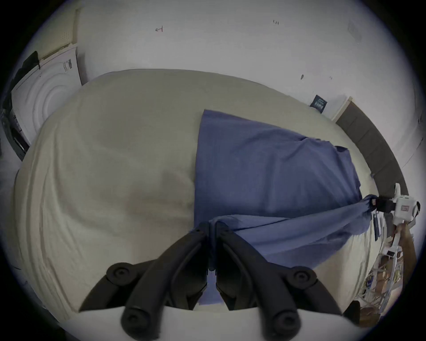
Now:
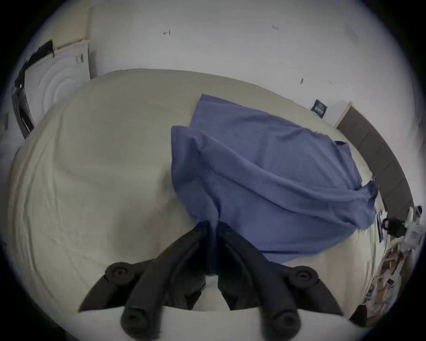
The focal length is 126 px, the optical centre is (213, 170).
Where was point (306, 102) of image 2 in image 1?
[305, 97]
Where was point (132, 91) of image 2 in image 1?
[128, 104]
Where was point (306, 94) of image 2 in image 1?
[306, 89]
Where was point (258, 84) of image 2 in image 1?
[257, 80]
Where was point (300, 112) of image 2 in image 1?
[300, 112]
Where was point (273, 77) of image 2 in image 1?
[273, 73]
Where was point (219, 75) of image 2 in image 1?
[217, 72]
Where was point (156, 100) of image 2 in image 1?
[157, 117]
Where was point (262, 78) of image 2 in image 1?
[261, 75]
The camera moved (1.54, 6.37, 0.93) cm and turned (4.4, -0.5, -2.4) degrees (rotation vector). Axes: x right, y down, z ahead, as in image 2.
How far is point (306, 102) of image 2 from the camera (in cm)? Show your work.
Match in image 1: (305, 97)
Lens distortion: too large to triangulate
Depth ≈ 73.9 cm
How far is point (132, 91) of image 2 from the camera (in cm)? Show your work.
Match in image 1: (128, 104)
Lens distortion: too large to triangulate
Depth ≈ 27.5 cm
